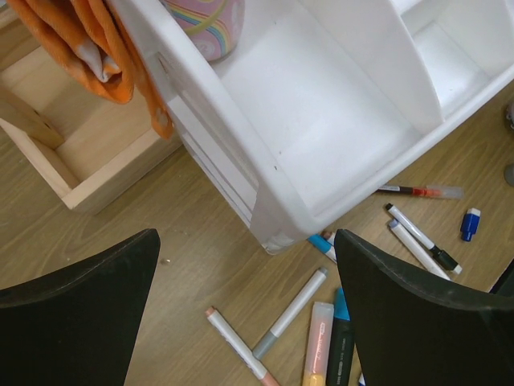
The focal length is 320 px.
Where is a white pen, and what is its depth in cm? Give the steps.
Position in the image: (442, 256)
Edge pixels: (386, 205), (458, 273)
Apparent size = √((458 - 386)² + (273 - 205)²) = 99 px
Actual size ≈ 11.2 cm
Depth = focal length × actual size / apparent size = 320 × 11.2 / 99 = 36.2 cm
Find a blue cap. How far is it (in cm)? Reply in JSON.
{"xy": [340, 305], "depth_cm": 35.0}
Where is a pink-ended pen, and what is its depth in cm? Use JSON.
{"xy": [214, 317], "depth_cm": 34.3}
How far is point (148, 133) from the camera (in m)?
0.33
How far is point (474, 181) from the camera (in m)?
0.40
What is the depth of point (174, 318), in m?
0.35
